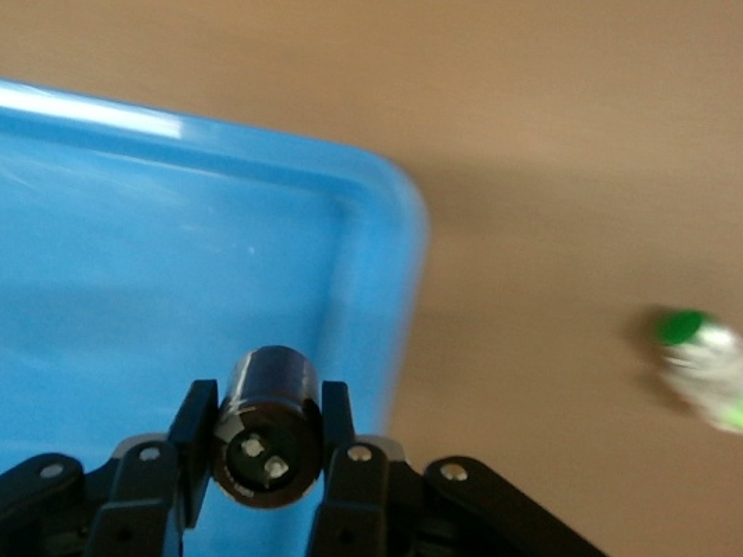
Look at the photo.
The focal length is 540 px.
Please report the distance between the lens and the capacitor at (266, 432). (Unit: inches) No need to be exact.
It's 5 in away.
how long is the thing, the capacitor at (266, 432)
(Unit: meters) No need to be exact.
Estimated 0.04 m.
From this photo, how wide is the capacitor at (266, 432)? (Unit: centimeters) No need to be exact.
About 3 cm across.
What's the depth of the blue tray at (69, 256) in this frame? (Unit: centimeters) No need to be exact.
About 26 cm from the camera.
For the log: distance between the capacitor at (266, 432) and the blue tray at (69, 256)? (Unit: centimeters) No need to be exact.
Just about 17 cm.
